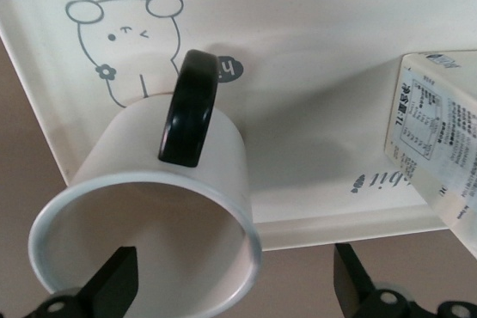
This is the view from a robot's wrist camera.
> Do you need to move left to be aligned with the cup at 154,174? Yes or no?
Yes.
> For this image, determine the depth of the tray at 326,21.
~18.2 centimetres.
> Estimate the left/right move needed to align the gripper with the tray at 326,21.
4.7 centimetres to the right.
